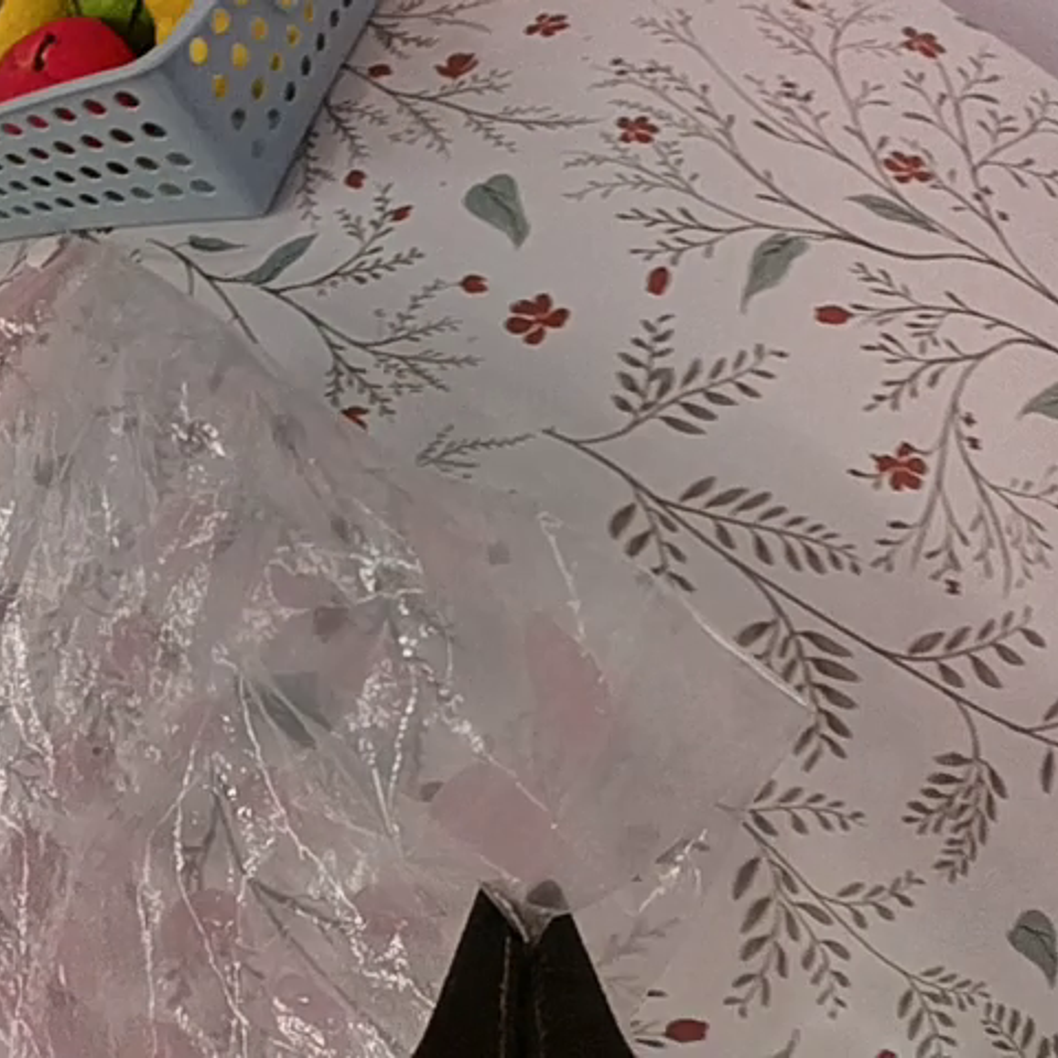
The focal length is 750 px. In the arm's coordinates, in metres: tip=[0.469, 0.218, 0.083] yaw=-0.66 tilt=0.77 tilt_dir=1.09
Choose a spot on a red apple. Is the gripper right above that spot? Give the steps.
Red apple: pixel (73, 49)
Where the gripper would land: (575, 847)
Gap right in the picture ≈ -0.168 m
Gap up in the picture ≈ 0.266 m
Picture right, in the arm's axes = (cos(yaw), sin(yaw)) = (cos(-0.66), sin(-0.66)) = (0.790, -0.613)
Picture up, in the arm's axes = (-sin(yaw), cos(yaw)) = (0.613, 0.790)
Move = gap right * picture right + gap up * picture up = -0.168 * (0.790, -0.613) + 0.266 * (0.613, 0.790) = (0.030, 0.313) m
Target = tip + move = (0.469, 0.218) + (0.030, 0.313) = (0.499, 0.531) m
Distance to move = sqrt(0.030^2 + 0.313^2) = 0.314 m
Lined up (within 0.02 m)? 0.314 >= 0.02, so no
